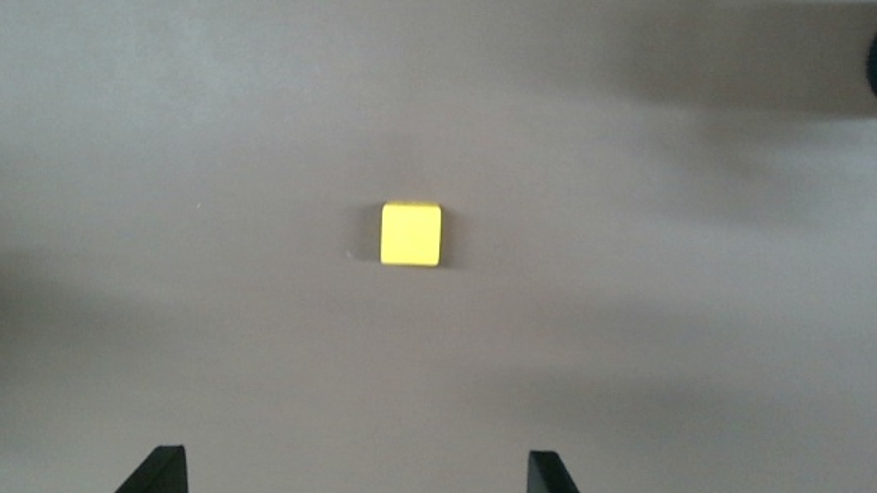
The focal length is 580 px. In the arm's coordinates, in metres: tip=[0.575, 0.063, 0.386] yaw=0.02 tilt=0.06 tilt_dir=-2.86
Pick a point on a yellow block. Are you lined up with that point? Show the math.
Yellow block: pixel (408, 222)
Going straight down, the gripper lands at: (408, 262)
Offset right in the picture: about 0.002 m
Offset up in the picture: about 0.042 m
Picture right, in the arm's axes = (cos(yaw), sin(yaw)) = (cos(0.02), sin(0.02)) = (1.000, 0.020)
Picture up, in the arm's axes = (-sin(yaw), cos(yaw)) = (-0.020, 1.000)
Move = offset right * picture right + offset up * picture up = 0.002 * (1.000, 0.020) + 0.042 * (-0.020, 1.000) = (0.001, 0.042) m
New position = tip + move = (0.575, 0.063) + (0.001, 0.042) = (0.576, 0.105) m
Distance to move = sqrt(0.001^2 + 0.042^2) = 0.042 m
Lined up (within 0.02 m)? 0.042 >= 0.02, so no
